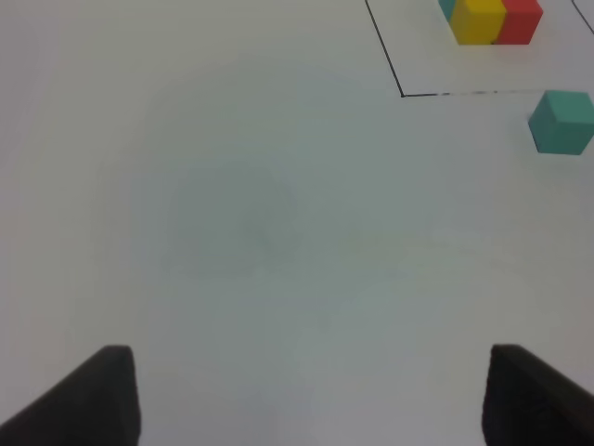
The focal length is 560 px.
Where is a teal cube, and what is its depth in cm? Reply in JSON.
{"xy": [561, 121], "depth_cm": 46.2}
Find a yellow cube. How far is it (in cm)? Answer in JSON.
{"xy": [477, 19], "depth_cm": 55.2}
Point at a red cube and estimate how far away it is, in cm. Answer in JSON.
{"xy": [524, 13], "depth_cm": 55.0}
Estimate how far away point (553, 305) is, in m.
0.40
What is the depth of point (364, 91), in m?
0.52
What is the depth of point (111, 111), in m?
0.48
